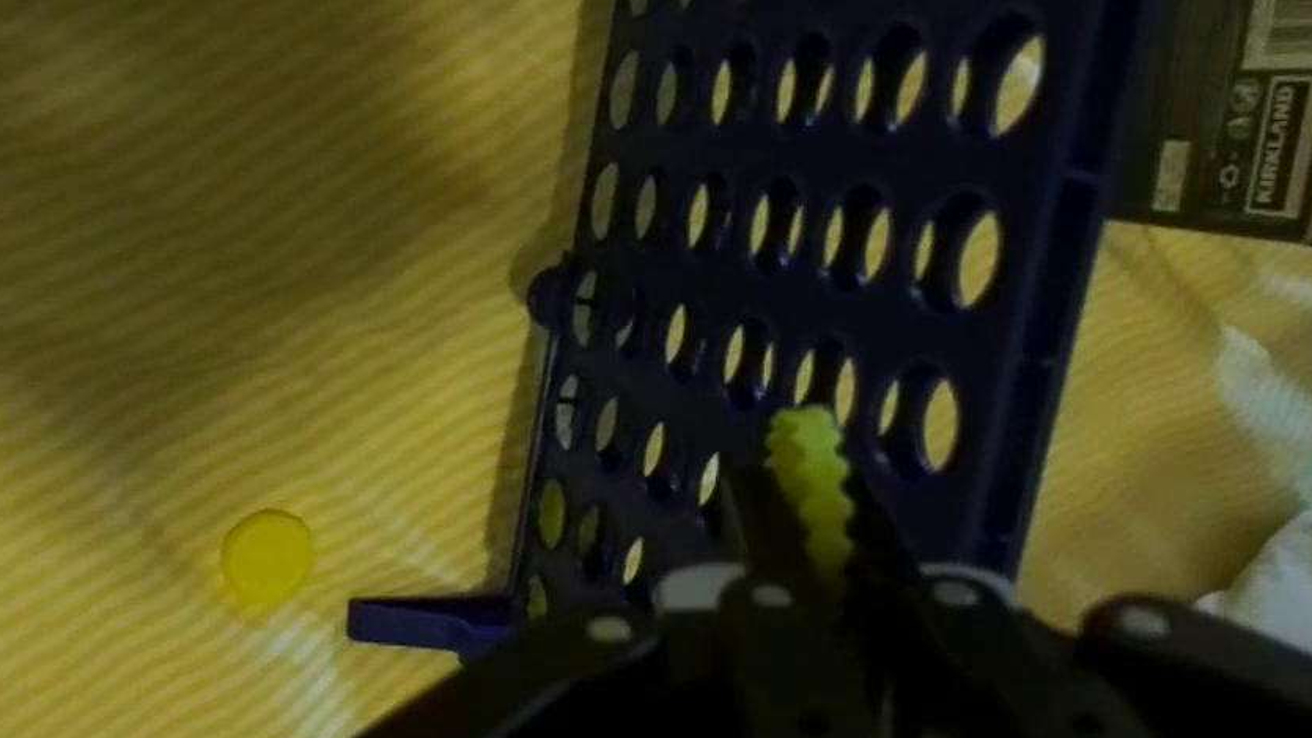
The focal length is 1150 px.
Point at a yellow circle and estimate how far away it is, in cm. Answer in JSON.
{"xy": [269, 543], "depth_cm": 40.6}
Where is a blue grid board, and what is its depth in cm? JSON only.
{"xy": [821, 29], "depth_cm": 27.3}
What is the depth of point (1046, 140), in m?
0.213
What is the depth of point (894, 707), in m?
0.129
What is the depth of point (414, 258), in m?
0.402
